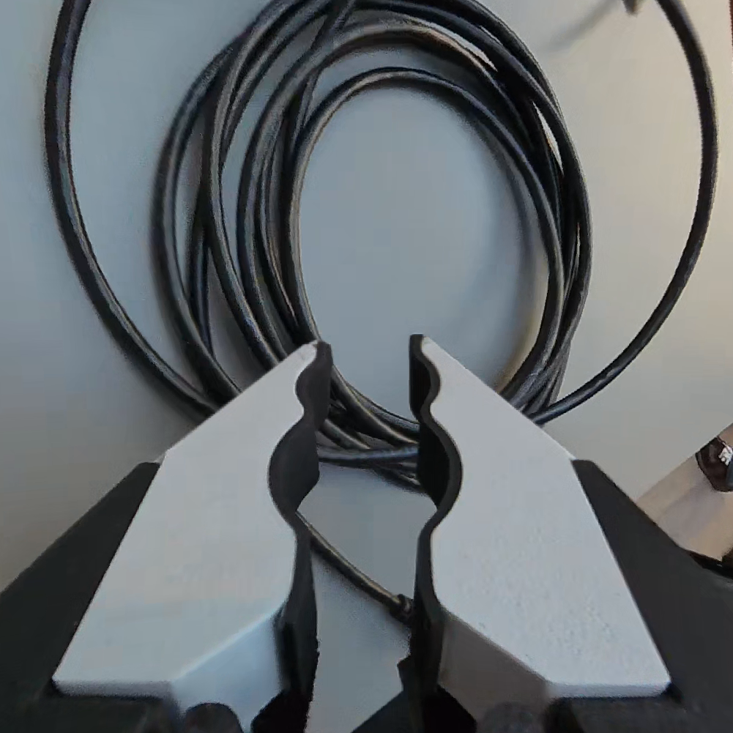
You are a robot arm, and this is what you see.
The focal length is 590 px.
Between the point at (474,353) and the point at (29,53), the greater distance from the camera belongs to the point at (474,353).
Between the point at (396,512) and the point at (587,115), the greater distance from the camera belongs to the point at (587,115).
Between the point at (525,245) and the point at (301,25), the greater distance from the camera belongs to the point at (525,245).
